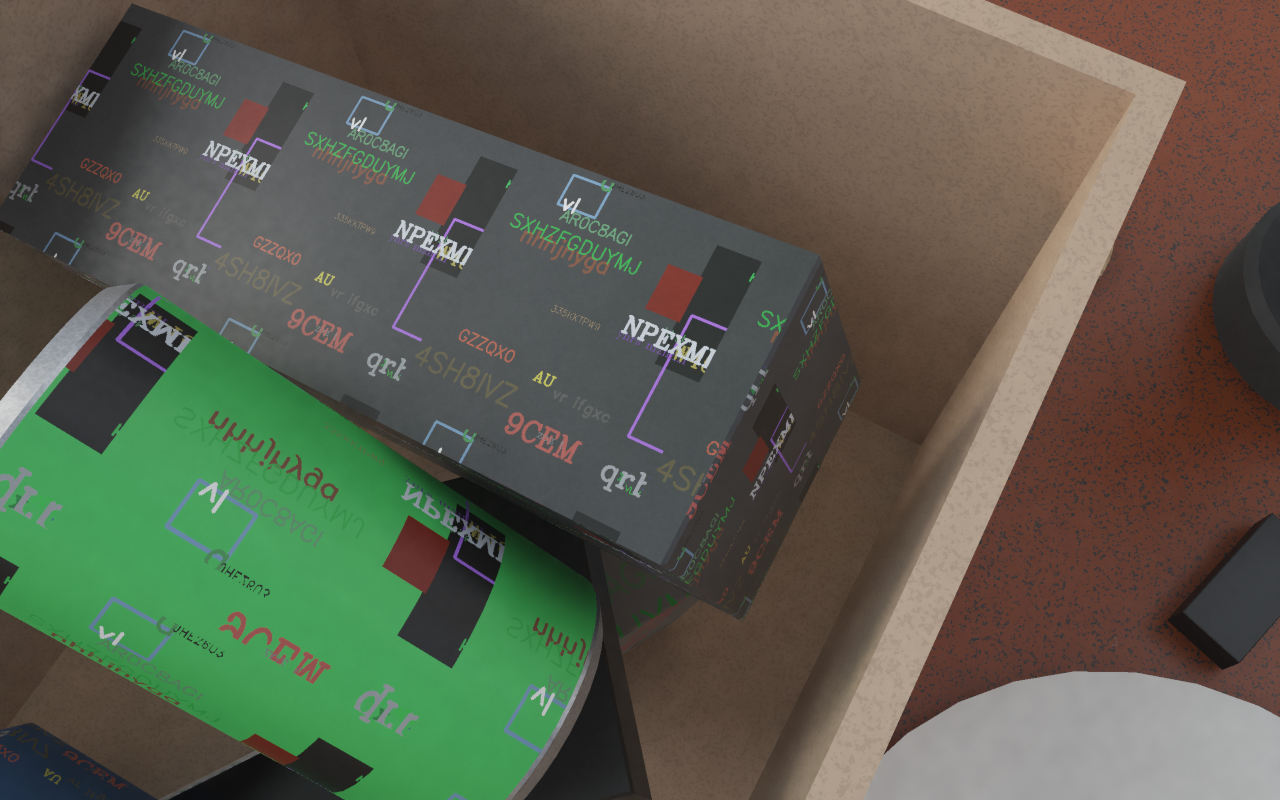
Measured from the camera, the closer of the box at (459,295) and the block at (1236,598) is the box.
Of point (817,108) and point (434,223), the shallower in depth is point (434,223).
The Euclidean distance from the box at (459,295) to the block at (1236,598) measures 324 mm.
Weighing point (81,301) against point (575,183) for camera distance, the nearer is point (575,183).
